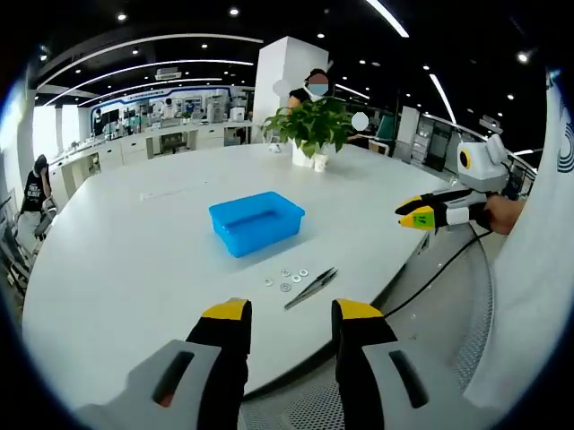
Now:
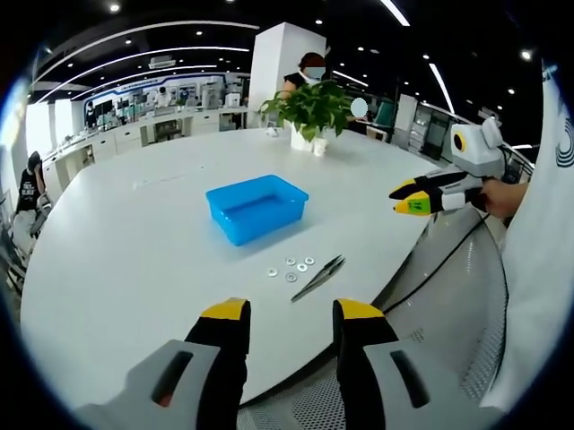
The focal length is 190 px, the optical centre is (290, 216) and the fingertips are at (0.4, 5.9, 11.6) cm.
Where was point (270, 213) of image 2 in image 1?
[269, 228]
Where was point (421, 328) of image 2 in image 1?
[414, 335]
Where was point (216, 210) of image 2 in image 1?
[218, 224]
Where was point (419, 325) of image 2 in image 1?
[413, 332]
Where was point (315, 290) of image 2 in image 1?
[308, 299]
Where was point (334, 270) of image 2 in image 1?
[326, 281]
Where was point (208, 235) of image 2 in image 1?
[209, 247]
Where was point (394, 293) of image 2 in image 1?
[386, 303]
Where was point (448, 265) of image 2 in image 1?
[440, 277]
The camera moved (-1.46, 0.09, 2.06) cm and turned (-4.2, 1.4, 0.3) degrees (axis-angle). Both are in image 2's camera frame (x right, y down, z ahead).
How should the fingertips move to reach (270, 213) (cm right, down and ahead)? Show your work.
In image 1: (269, 228)
Lens distortion: small
Without the rotation = (269, 228) rotated by (4.2, -1.4, -0.3) degrees = (264, 214)
Shift in x = 264 - 270 = -6 px, too small to triangulate
Estimated depth ≈ 31.7 cm
Right of the camera = (x - centre x) × depth / focal length = (270 - 290) × 31.7 / 190 = -3.3 cm
Down from the camera = (y - centre y) × depth / focal length = (213 - 216) × 31.7 / 190 = -0.5 cm
Offset = (right, down, depth) - fingertips = (-3.3, -0.5, 31.7) - (0.4, 5.9, 11.6) = (-3.7, -6.4, 20.1) cm
Between the fingers? no
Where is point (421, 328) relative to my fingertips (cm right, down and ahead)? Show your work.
In image 1: (414, 335)
Lens distortion: too large to triangulate
Estimated depth ≈ 17.1 cm
Right of the camera ≈ 17.1 cm
Down from the camera ≈ 14.6 cm
Offset = (right, down, depth) - fingertips = (17.1, 14.6, 17.1) - (0.4, 5.9, 11.6) = (16.7, 8.7, 5.5) cm
Between the fingers? no
